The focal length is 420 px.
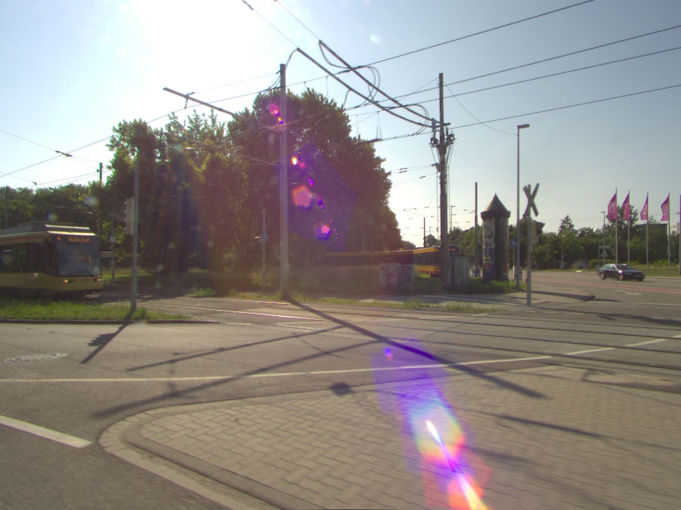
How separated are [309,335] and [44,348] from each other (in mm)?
5049

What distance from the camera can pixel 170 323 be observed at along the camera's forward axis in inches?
438

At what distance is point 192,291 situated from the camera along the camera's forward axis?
2294cm

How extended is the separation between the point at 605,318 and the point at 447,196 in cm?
1074

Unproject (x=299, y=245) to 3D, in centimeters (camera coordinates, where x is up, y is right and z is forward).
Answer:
(95, -447, 4595)

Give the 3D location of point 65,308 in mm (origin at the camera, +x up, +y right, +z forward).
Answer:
(-1603, -8551, 13187)

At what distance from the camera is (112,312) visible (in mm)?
12291

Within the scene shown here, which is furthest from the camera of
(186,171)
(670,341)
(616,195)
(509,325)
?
(616,195)

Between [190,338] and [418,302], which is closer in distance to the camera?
[190,338]

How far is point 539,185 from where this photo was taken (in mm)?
15635

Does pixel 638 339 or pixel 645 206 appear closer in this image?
pixel 638 339

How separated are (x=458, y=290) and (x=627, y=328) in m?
10.4

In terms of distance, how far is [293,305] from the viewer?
1616 cm

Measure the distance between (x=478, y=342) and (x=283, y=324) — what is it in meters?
5.12

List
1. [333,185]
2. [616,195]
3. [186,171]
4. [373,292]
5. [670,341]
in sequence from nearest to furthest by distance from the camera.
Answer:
[670,341] < [373,292] < [186,171] < [333,185] < [616,195]

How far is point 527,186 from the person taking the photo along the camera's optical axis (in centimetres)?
1618

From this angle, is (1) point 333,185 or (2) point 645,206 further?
(2) point 645,206

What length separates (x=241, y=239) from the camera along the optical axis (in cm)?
5899

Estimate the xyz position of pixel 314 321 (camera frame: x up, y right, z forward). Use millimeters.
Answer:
(-1794, -725, 11687)

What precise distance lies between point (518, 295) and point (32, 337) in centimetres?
1879

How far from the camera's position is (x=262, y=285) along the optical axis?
2439 cm

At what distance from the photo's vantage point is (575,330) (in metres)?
9.93

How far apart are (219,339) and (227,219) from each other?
39235 mm
